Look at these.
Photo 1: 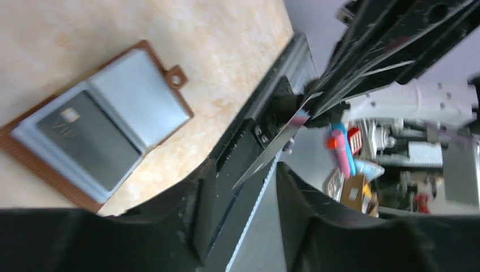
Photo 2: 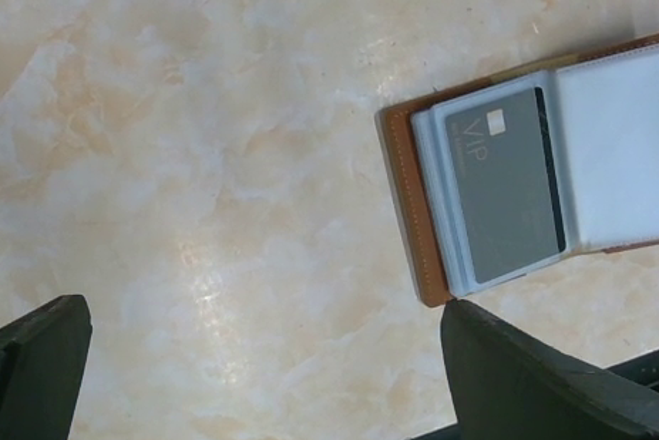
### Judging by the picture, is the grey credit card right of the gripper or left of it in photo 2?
right

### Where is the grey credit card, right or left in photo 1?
left

